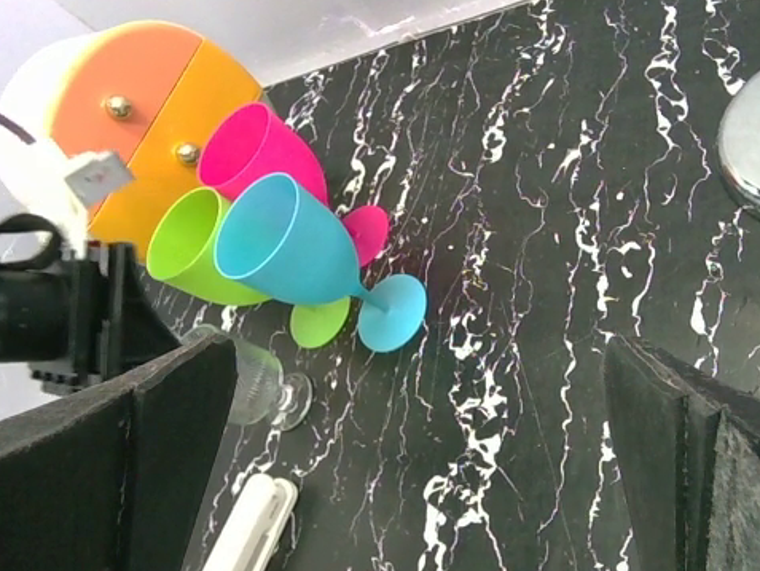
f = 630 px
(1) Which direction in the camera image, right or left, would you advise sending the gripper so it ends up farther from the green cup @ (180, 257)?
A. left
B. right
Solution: B
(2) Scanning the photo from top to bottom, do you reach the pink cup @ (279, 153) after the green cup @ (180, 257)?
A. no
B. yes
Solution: A
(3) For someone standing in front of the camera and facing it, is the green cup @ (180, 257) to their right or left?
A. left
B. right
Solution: B
